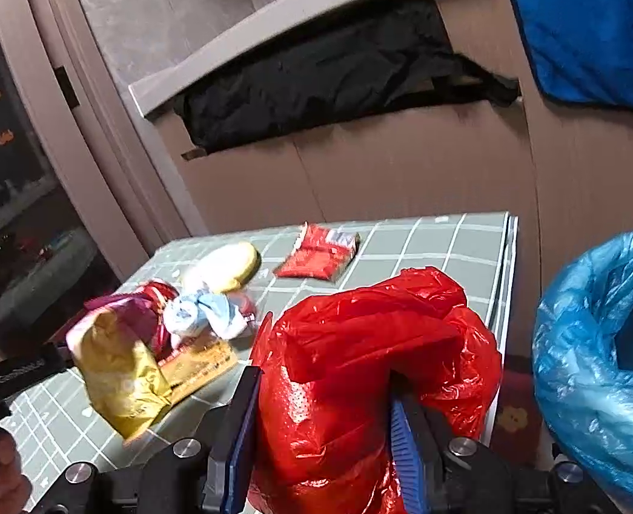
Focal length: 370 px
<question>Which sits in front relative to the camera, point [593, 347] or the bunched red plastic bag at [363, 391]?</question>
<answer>the bunched red plastic bag at [363, 391]</answer>
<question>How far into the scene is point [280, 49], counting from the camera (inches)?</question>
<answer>22.8 in</answer>
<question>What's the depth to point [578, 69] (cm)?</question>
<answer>31.9 cm</answer>
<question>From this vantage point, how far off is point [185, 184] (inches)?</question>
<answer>42.0 in</answer>
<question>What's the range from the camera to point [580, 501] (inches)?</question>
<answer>1.9 in</answer>
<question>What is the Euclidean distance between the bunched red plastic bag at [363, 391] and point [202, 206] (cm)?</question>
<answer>106.9 cm</answer>
